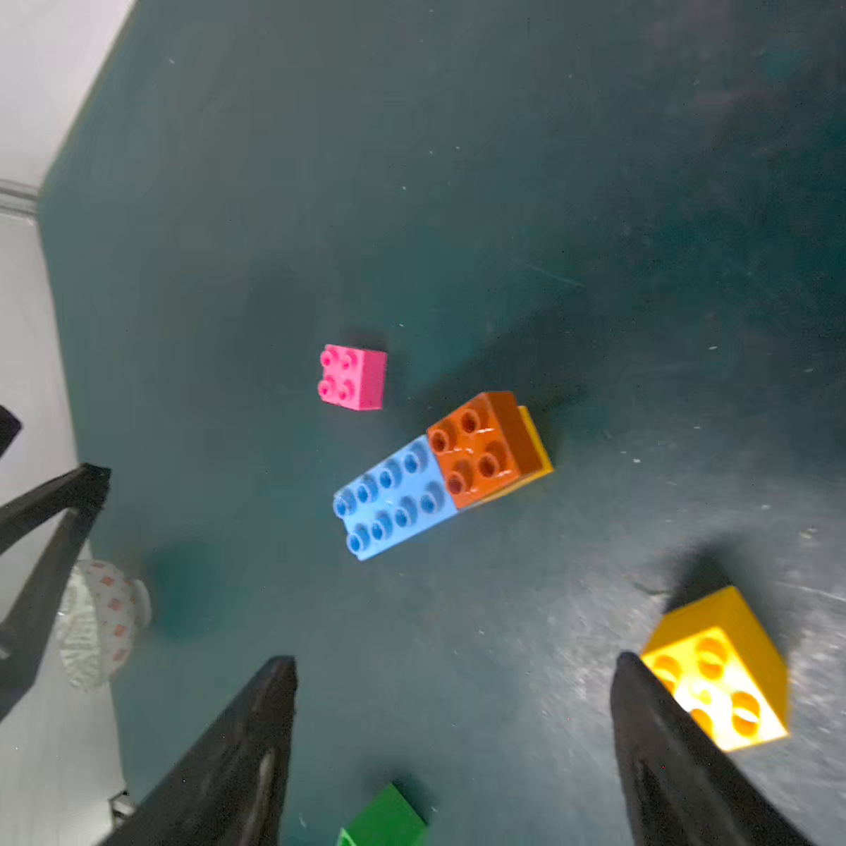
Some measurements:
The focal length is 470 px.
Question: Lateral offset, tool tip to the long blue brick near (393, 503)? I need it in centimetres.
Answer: left 2.0 centimeters

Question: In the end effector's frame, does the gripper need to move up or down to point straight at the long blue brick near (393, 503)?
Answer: down

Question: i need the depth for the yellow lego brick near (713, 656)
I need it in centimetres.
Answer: 14.9 centimeters

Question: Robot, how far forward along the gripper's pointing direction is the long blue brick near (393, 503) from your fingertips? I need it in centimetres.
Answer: 10.2 centimeters

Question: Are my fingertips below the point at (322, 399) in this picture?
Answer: yes

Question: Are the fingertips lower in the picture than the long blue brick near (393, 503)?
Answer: yes

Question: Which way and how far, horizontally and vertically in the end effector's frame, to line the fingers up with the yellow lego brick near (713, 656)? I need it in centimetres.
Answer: right 8.5 centimeters / down 4.2 centimeters

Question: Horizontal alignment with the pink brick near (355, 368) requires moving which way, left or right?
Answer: left

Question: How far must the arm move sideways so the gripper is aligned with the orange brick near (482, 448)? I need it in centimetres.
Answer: right 1.5 centimeters

